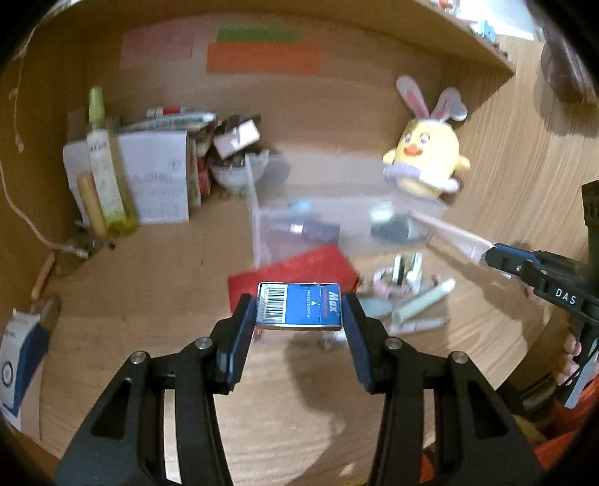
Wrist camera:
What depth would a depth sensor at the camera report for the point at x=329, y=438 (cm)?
12.2 cm

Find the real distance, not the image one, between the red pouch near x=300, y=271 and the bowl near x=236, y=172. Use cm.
20.2 cm

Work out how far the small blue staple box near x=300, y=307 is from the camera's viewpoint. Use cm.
11.9 cm

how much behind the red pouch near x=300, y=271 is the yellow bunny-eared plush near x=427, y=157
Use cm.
14.4 cm

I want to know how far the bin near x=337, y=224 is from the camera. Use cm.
23.9 cm

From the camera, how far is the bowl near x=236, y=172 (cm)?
33.9 cm

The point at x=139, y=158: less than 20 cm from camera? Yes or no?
no

